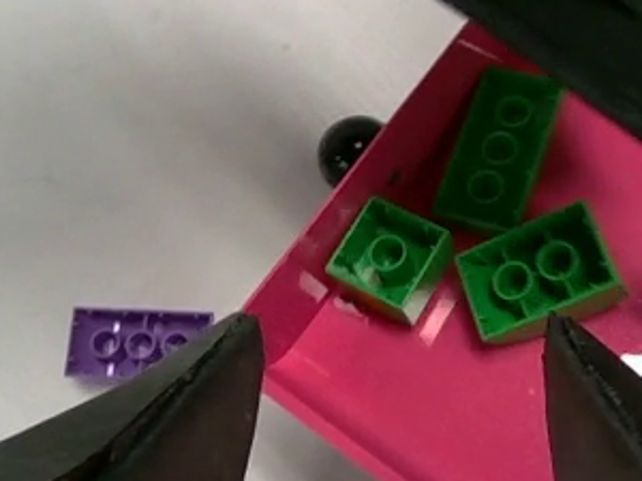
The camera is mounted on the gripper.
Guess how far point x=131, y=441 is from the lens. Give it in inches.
3.7

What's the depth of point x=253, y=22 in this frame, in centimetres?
45.1

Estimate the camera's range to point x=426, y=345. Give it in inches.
11.2

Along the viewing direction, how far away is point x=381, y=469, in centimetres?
24.8

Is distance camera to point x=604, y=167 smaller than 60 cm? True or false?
True.

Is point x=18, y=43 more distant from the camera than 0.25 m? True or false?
True.

